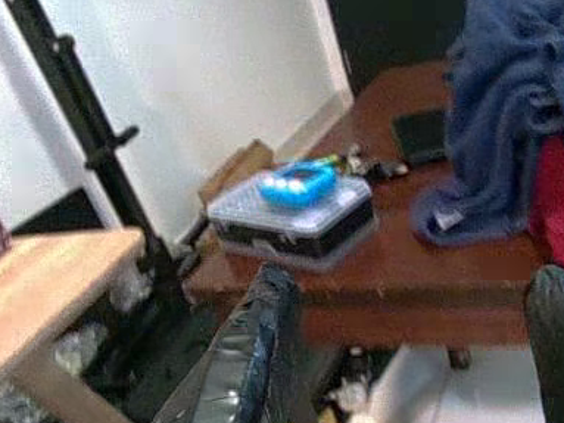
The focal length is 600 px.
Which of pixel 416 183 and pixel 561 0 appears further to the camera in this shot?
pixel 416 183

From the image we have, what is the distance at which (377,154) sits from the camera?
69.0 centimetres

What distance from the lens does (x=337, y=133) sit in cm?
80.2

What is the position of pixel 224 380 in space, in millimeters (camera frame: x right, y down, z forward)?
(-7, 21, 74)

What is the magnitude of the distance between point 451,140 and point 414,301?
14.7 centimetres

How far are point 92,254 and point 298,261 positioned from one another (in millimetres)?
245

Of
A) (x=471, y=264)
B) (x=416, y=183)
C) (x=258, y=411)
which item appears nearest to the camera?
(x=258, y=411)

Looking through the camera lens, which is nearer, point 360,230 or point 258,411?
point 258,411

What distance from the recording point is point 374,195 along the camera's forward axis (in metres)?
0.60

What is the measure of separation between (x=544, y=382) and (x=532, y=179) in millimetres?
360

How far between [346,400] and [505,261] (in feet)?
2.83

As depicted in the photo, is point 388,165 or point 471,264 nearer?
point 471,264

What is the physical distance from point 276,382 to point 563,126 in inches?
14.13

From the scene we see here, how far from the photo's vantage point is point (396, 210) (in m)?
0.55

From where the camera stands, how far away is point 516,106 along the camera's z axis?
0.43 meters

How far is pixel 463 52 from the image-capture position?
0.50 m

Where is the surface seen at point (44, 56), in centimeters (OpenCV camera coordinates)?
(-54.0, -35.5, 145.2)

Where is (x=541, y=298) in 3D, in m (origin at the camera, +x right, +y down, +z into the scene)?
(0.042, 0.014, 0.093)

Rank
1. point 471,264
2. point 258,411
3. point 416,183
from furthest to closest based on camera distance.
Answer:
point 416,183 → point 471,264 → point 258,411

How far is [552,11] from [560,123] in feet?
0.42

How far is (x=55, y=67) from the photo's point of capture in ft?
4.79

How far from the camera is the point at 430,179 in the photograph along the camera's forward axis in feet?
1.93

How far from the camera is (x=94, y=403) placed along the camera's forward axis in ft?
2.26
